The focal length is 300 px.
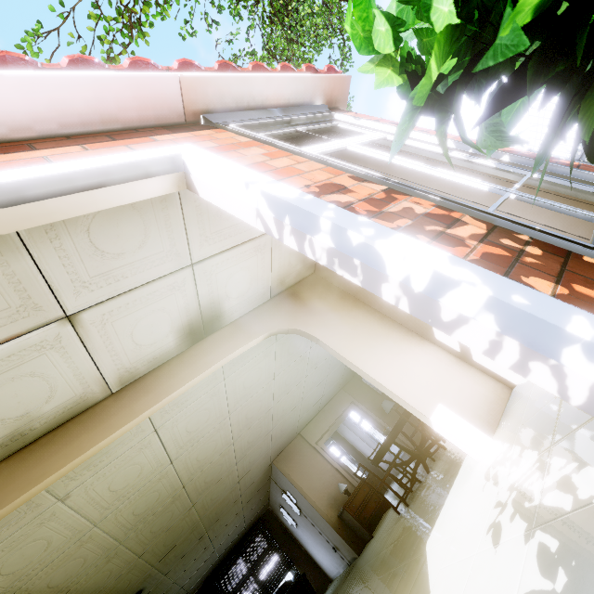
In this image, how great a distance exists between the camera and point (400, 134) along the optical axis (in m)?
1.10

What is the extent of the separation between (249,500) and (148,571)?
10.3ft

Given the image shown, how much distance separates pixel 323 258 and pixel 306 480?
815cm

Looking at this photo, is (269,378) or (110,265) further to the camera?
(269,378)

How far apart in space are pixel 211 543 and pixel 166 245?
842cm

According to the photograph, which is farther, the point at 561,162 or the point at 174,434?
the point at 174,434

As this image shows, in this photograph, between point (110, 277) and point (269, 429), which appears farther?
point (269, 429)

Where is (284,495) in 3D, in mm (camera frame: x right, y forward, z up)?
(-356, 8430, -5624)

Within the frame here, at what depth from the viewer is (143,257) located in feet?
7.61

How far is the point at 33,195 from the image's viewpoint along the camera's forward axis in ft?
3.78

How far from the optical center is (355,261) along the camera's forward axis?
1023mm

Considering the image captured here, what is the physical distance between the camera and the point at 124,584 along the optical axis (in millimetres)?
4988

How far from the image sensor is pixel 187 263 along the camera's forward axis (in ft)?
8.73

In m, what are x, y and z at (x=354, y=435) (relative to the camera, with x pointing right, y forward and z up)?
(2.29, 11.94, -5.58)

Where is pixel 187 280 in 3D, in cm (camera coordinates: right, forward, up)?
(-102, 275, 15)

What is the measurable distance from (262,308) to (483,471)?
270cm

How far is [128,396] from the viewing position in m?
2.75

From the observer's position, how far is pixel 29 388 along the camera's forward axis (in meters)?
2.16

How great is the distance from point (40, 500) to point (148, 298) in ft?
7.34

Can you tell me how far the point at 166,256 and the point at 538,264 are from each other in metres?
2.41

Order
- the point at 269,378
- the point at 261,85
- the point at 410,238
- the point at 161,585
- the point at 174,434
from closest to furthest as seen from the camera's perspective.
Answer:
the point at 410,238 < the point at 261,85 < the point at 174,434 < the point at 269,378 < the point at 161,585

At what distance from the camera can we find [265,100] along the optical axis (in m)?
2.50

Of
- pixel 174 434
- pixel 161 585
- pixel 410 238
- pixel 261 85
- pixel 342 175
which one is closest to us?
pixel 410 238
